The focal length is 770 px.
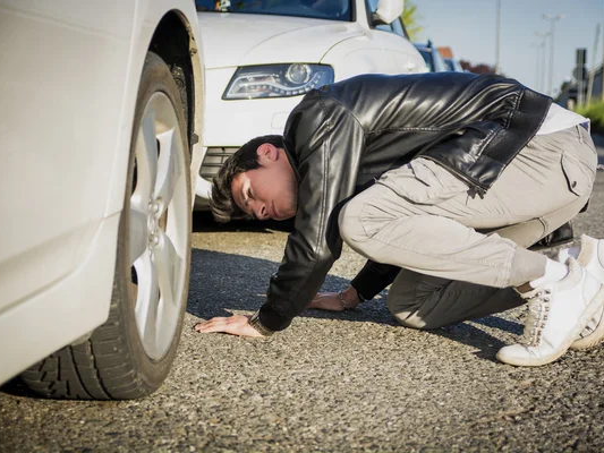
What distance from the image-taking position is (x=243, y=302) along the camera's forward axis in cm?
319

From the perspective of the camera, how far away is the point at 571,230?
2.89 meters

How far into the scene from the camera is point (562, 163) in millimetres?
2567

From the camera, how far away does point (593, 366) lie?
7.91 feet

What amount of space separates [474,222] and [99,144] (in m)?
1.46

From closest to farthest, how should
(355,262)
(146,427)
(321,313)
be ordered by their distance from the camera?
(146,427) → (321,313) → (355,262)

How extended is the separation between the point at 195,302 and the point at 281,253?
42.9 inches

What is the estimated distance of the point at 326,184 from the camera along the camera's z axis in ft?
7.57

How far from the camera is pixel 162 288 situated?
2298 millimetres

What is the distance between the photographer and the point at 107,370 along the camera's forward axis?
183cm

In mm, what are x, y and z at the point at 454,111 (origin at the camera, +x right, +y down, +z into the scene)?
(505, -380, 2531)

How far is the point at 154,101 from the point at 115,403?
2.64 feet

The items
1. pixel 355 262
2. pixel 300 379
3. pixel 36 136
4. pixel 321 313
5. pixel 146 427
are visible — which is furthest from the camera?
pixel 355 262

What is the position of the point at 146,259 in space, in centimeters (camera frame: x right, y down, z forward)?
(-44, 9, 218)

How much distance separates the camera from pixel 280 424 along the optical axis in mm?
1950

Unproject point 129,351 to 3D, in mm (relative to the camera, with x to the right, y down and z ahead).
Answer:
(-404, 294, 1809)

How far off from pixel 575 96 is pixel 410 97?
2169 inches

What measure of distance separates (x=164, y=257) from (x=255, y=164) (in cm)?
45

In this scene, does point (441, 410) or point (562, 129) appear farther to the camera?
point (562, 129)

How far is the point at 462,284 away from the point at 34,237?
67.6 inches

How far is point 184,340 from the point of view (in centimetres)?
266

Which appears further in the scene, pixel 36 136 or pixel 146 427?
pixel 146 427

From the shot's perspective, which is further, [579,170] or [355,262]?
[355,262]
